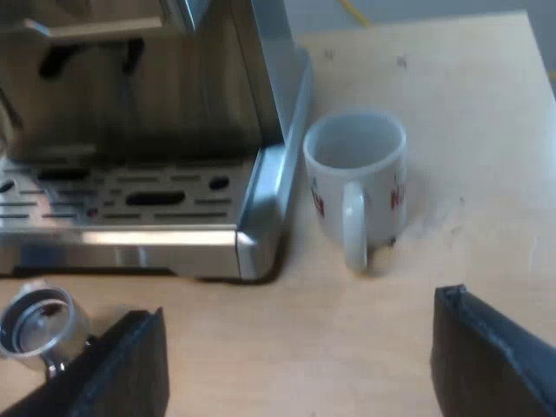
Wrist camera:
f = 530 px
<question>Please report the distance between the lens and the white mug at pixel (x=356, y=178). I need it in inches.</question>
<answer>15.8in</answer>
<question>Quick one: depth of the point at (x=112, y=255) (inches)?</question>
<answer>18.1in</answer>
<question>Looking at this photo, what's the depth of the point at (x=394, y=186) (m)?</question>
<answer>0.419m</answer>
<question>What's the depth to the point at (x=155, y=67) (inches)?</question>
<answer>18.3in</answer>
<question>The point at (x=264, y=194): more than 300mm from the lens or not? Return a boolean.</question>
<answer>True</answer>
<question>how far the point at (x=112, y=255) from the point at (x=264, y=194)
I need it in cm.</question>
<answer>14.1cm</answer>
